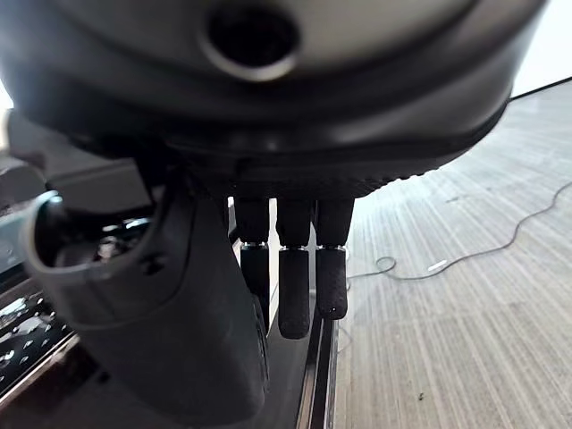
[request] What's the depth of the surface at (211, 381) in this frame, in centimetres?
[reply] 6.3 centimetres
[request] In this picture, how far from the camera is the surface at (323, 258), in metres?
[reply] 0.139 metres
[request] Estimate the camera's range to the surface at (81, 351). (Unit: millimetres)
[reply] 260 millimetres
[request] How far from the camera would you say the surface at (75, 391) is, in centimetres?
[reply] 24.6 centimetres
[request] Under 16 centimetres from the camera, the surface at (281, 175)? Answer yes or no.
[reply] yes
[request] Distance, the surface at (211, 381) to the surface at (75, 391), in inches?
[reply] 10.9 inches
